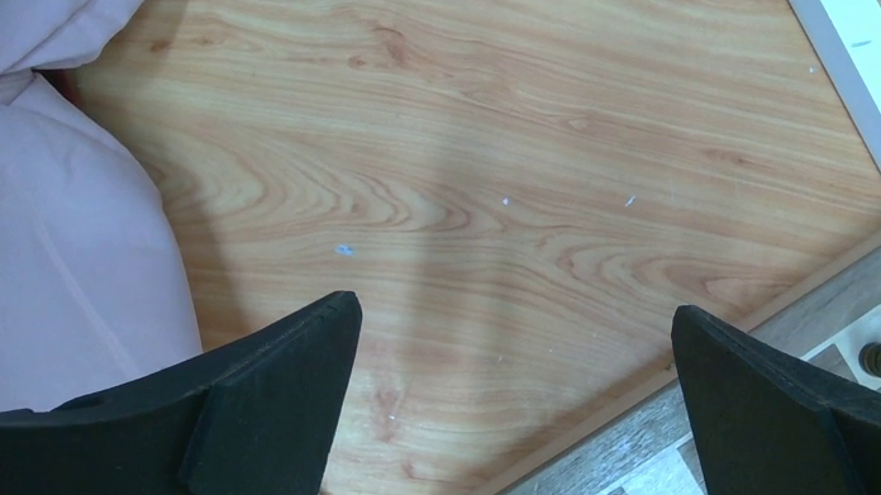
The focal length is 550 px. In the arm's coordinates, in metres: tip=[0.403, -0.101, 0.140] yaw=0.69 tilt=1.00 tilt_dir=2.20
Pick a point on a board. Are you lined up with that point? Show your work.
Board: pixel (608, 485)
Going straight down, the gripper lands at: (492, 312)
Offset right in the image ≈ 0.053 m
Offset up in the image ≈ -0.077 m
Image right, in the arm's axes = (cos(yaw), sin(yaw)) = (cos(0.69), sin(0.69)) = (0.771, 0.637)
Image up, in the arm's axes = (-sin(yaw), cos(yaw)) = (-0.637, 0.771)
Move = offset right × image right + offset up × image up = 0.053 × (0.771, 0.637) + (-0.077) × (-0.637, 0.771) = (0.090, -0.026) m
Goal = tip + move = (0.403, -0.101) + (0.090, -0.026) = (0.493, -0.127) m
Distance to move = √(0.090² + (-0.026)²) = 0.094 m
Lined up (within 0.02 m)? 0.094 ≥ 0.02, so no
